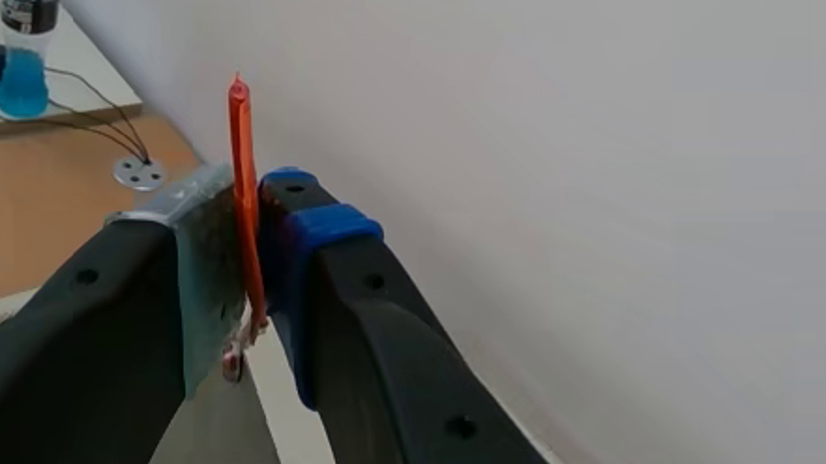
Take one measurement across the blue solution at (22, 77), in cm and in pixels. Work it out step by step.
Real size ≈ 9.3 cm
Endpoints: (22, 49), (22, 116)
Size in the image = 116 - 49 = 67 px
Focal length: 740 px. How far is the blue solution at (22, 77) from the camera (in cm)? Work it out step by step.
Depth = focal length · real size / size in the image = 740 · 9.3 / 67 = 102.7 cm
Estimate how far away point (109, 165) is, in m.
1.011
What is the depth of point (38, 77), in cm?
102.1
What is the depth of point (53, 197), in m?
0.929
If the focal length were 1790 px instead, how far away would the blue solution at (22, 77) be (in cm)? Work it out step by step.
Depth = focal length · real size / size in the image = 1790 · 9.3 / 67 = 248.5 cm
